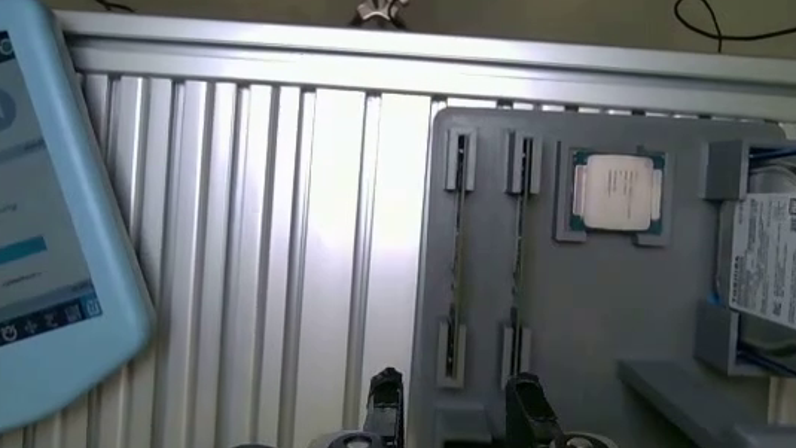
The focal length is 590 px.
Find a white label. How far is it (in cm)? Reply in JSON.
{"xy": [778, 265], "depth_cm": 27.4}
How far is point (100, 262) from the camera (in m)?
0.317
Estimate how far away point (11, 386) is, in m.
0.322
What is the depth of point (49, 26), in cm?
31.5
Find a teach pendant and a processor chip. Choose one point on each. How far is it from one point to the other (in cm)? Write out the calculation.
Teach pendant: pixel (5, 200), depth ≈ 32.0 cm
Processor chip: pixel (615, 191), depth ≈ 32.6 cm
Offset in the image plane ≈ 33.8 cm
Depth offset = 32.6 − 32.0 = 0.6 cm
Distance = √(offset in the image plane² + depth offset²) = √(33.8² + 0.6²) = 33.8 cm
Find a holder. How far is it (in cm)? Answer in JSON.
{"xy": [674, 332], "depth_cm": 34.0}
